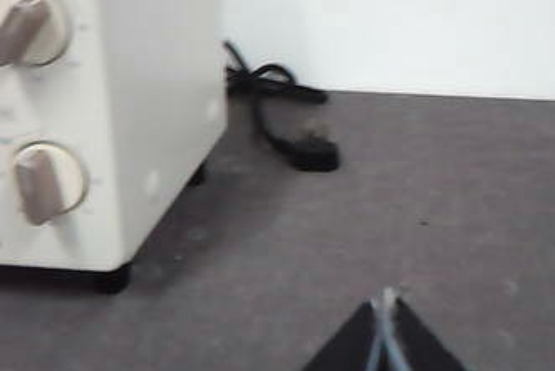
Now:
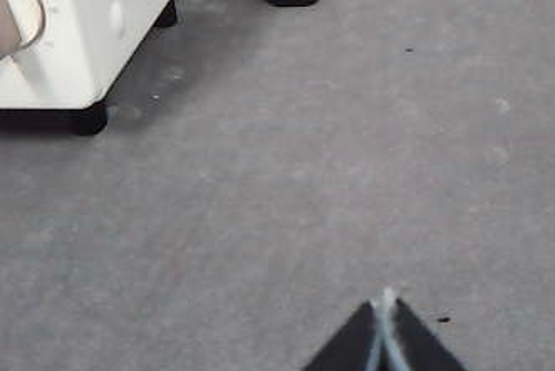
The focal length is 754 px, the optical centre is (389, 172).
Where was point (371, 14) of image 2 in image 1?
[388, 184]
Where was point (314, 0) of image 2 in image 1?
[335, 166]
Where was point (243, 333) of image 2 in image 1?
out of view
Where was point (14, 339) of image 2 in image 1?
out of view
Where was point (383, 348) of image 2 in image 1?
on the gripper
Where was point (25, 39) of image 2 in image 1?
[67, 205]
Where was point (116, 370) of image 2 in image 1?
out of view
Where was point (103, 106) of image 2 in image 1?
[128, 267]
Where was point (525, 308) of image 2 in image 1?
out of view
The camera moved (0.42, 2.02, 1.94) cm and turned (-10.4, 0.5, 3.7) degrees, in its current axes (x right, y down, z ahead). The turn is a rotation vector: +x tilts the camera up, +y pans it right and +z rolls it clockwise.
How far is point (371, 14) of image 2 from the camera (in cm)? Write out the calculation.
Match in image 1: (388, 184)
Lens distortion: small
Without the rotation = (388, 184) rotated by (10.4, -0.5, -3.7) degrees = (378, 46)
Disparity in y = 46 − 14 = 32 px
Pixels from centre = 46 − 172 = -126 px
Depth = (focal length × move down − pixels from centre × move ahead) ÷ disparity = (754 × 2.02 − (-126) × 1.94) ÷ 32 = (1523.08 − (-244.44)) ÷ 32 = 1767.52 ÷ 32 = 55.2 cm
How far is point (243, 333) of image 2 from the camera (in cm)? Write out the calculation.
Match in image 1: out of view, so can't triangulate
Depth by eye ≈ 28.5 cm
